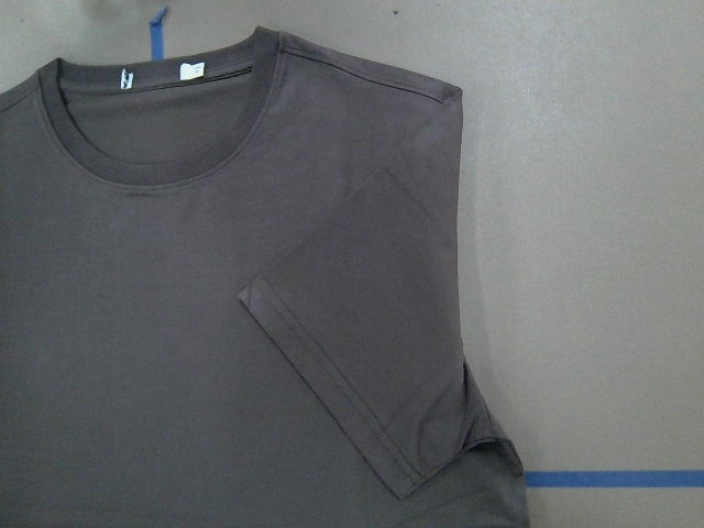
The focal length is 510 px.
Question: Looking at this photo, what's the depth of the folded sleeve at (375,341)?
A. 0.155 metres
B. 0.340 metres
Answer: B. 0.340 metres

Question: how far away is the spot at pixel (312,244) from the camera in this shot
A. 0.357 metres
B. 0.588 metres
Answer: A. 0.357 metres

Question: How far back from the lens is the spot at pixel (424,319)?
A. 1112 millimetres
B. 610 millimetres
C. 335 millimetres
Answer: C. 335 millimetres

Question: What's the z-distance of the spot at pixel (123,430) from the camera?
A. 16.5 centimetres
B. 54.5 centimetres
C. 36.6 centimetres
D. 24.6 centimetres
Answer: C. 36.6 centimetres

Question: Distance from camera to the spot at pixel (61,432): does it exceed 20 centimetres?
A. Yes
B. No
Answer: A. Yes

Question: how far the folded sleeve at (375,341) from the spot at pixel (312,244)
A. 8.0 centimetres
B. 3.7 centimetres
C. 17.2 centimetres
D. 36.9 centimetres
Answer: A. 8.0 centimetres

